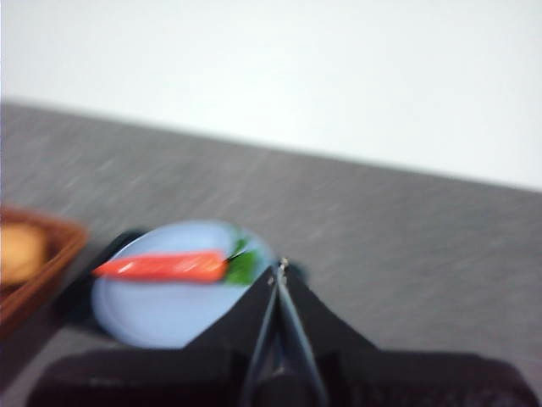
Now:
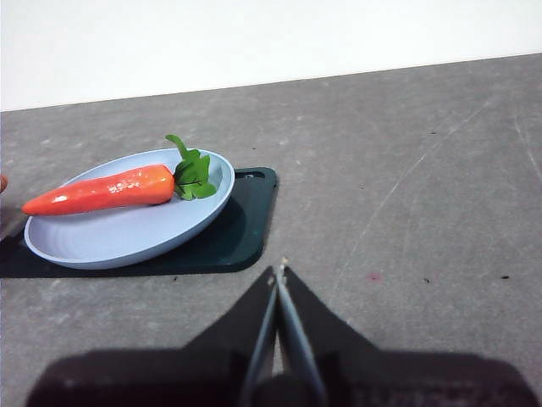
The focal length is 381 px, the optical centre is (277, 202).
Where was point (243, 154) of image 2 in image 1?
[280, 238]
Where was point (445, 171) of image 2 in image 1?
[448, 314]
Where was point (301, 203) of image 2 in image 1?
hidden
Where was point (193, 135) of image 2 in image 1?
[239, 199]
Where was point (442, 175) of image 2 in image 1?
[446, 317]
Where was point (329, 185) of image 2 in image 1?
[350, 299]
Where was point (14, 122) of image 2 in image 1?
[75, 131]
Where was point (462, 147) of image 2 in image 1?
[468, 291]
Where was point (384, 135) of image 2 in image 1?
[404, 253]
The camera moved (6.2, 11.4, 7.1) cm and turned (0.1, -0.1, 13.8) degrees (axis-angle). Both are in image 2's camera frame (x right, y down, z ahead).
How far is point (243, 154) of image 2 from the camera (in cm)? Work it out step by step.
Match in image 1: (280, 238)
Lens distortion: small
Without the rotation = (280, 238) rotated by (-0.1, 0.1, -13.8) degrees = (289, 237)
Shift in y = 237 - 154 = 83 px
Pixels from centre = 237 - 202 = 35 px
Depth = (focal length · move down - pixels from centre · move ahead) / shift = (381 · 11.4 - 35 · 7.1) / 83 = (4343.4 - 248.5) / 83 = 4094.9 / 83 = 49.3 cm
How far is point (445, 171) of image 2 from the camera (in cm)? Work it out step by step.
Match in image 1: (448, 314)
Lens distortion: small
Without the rotation = (448, 314) rotated by (-0.1, 0.1, -13.8) degrees = (471, 271)
Shift in y = 271 - 171 = 100 px
Pixels from centre = 271 - 202 = 69 px
Depth = (focal length · move down - pixels from centre · move ahead) / shift = (381 · 11.4 - 69 · 7.1) / 100 = (4343.4 - 489.9) / 100 = 3853.5 / 100 = 38.5 cm
